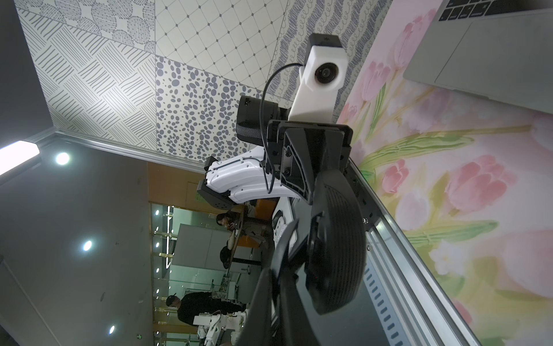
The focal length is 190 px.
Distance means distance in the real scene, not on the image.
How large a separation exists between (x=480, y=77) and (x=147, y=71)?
771mm

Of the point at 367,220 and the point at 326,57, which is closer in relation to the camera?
the point at 326,57

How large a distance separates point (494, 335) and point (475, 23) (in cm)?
38.4

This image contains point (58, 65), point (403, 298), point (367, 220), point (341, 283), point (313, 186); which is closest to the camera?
point (341, 283)

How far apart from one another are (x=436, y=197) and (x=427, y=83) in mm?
192

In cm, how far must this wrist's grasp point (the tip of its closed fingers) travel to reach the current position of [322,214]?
4.0

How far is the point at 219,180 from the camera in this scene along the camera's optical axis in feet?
1.472

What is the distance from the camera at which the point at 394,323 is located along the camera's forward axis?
322 mm

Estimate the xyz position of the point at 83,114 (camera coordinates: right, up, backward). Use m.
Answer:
(-0.646, 0.173, -0.654)

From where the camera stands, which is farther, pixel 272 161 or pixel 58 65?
pixel 58 65

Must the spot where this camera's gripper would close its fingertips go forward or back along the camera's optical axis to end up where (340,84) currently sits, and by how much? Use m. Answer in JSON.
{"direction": "forward", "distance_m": 0.089}

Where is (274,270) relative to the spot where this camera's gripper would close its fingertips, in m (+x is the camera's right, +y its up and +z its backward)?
(-0.001, 0.007, 0.005)

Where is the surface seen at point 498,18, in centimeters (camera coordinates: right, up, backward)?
(30.4, 18.9, -26.0)

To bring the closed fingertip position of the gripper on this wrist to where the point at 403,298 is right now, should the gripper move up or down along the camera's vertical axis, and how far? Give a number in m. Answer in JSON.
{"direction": "down", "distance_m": 0.148}

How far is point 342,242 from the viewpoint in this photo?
0.312 feet

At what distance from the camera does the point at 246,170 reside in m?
0.409

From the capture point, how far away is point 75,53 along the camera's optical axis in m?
0.560

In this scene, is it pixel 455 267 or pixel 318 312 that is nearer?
pixel 318 312

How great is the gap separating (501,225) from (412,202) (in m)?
0.115

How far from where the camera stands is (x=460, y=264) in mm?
254

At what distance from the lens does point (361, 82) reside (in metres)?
0.565

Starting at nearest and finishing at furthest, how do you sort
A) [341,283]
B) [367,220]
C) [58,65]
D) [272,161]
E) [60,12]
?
[341,283], [272,161], [367,220], [60,12], [58,65]

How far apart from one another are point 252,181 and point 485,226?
392mm

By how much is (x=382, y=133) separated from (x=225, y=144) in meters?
0.533

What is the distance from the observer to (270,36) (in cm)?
57.1

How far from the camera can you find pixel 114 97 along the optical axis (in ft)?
2.073

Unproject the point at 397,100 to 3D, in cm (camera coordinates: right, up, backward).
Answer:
(26.5, 13.7, -41.6)
